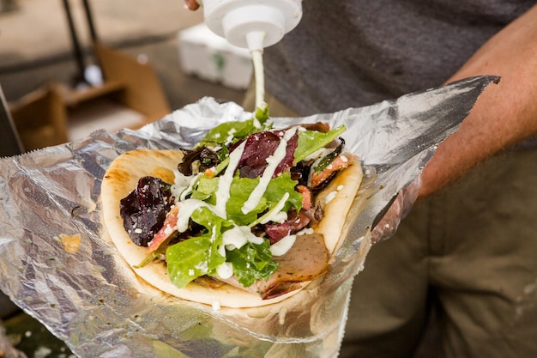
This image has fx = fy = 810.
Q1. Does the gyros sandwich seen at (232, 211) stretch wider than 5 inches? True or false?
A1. true

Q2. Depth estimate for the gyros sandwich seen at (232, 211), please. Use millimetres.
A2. 537 millimetres

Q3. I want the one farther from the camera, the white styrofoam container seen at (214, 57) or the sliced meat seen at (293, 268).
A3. the white styrofoam container

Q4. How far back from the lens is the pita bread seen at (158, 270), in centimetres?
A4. 53.8 centimetres

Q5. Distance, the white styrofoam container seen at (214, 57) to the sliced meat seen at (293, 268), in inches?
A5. 42.0 inches

